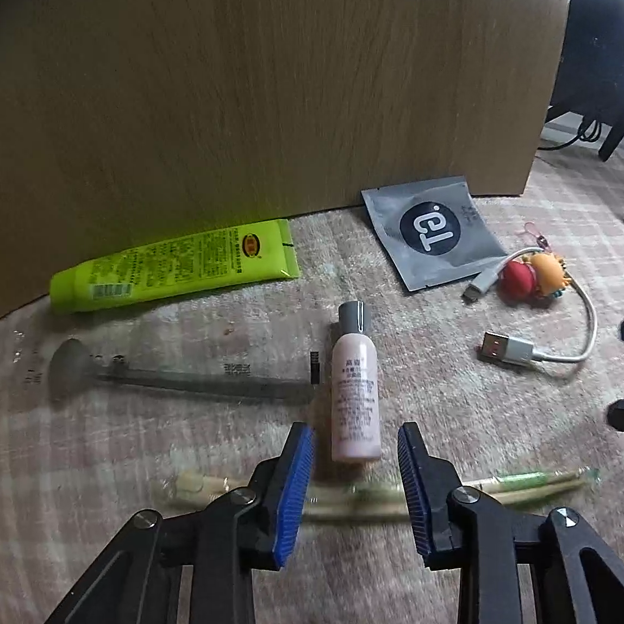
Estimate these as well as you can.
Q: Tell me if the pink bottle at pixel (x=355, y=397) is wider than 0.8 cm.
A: yes
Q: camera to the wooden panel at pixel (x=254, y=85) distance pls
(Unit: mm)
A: about 117 mm
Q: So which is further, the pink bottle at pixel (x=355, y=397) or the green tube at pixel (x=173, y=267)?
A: the green tube
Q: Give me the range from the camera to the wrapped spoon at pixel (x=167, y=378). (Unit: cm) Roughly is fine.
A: about 14 cm
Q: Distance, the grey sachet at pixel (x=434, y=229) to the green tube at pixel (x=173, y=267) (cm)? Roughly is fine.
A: about 15 cm
